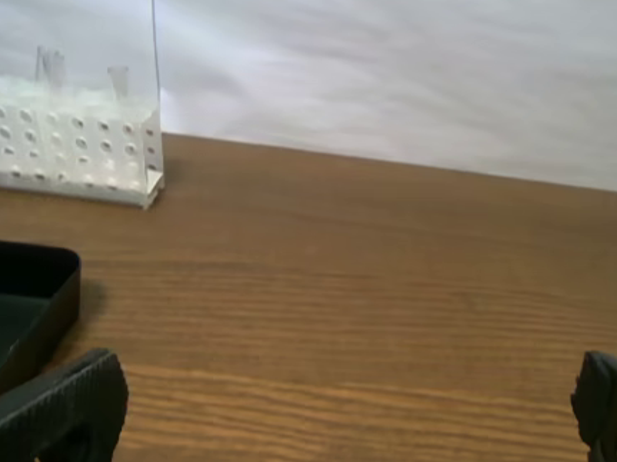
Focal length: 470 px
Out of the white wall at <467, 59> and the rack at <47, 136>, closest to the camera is the rack.
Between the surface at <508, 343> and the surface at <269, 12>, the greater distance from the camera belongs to the surface at <269, 12>.
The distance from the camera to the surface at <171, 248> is 41.6cm.
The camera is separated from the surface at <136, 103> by 45.1cm.
